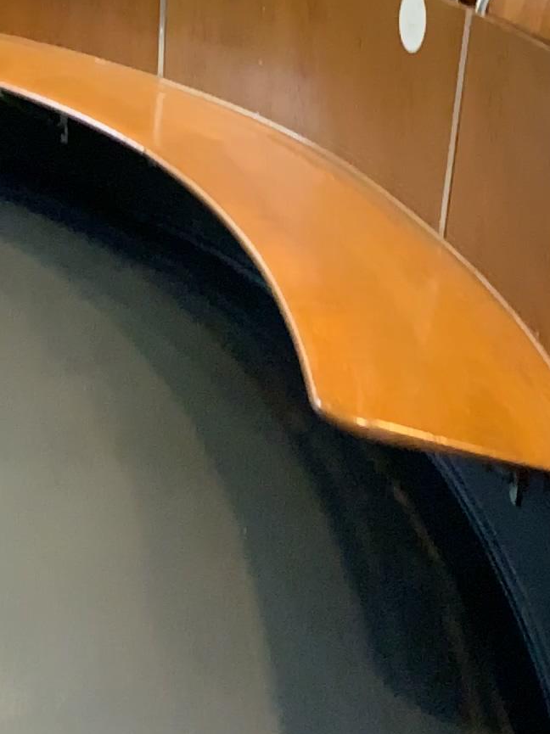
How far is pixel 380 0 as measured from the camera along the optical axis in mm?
3191

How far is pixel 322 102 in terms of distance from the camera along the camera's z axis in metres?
3.49

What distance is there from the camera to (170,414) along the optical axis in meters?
3.30

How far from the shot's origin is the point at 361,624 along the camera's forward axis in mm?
2569

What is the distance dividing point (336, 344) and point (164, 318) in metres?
1.40

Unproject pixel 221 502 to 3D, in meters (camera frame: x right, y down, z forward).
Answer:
(-0.12, 0.29, 2.94)

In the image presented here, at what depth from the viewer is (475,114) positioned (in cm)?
279

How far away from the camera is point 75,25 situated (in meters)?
4.42

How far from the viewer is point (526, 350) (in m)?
2.51

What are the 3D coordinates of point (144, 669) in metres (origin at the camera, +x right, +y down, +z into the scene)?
(-0.23, 0.52, 2.41)

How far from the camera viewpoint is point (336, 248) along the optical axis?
300cm

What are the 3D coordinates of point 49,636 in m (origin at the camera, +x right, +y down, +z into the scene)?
(-0.41, 0.48, 2.47)

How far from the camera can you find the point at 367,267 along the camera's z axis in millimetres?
2918
